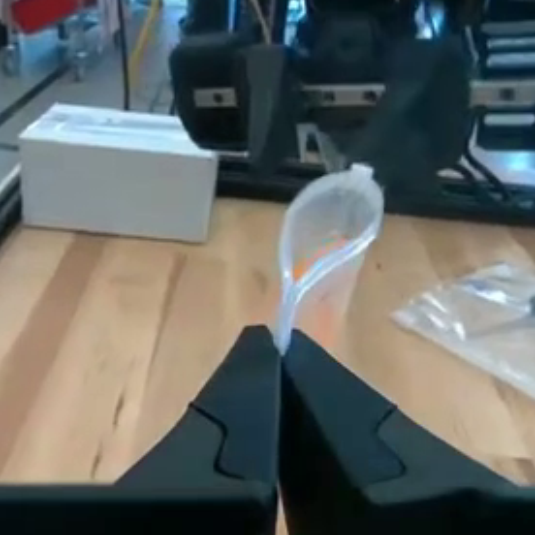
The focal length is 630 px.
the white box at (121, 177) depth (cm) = 50.5
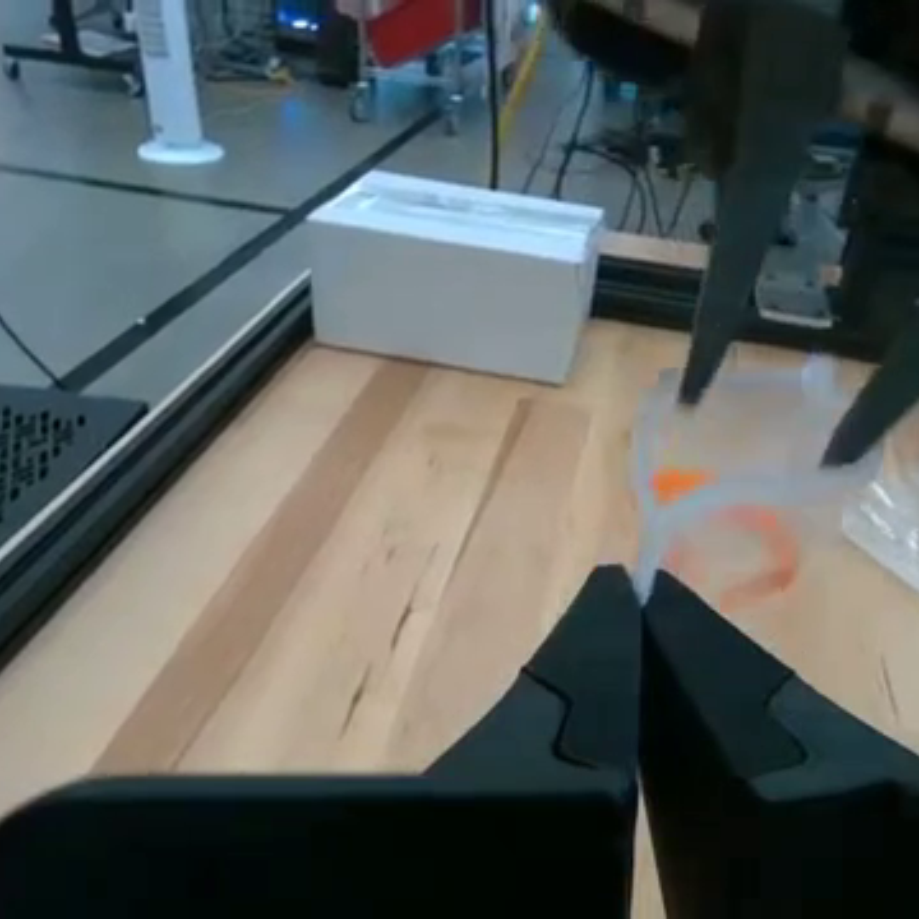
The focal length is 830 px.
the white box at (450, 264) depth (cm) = 46.5
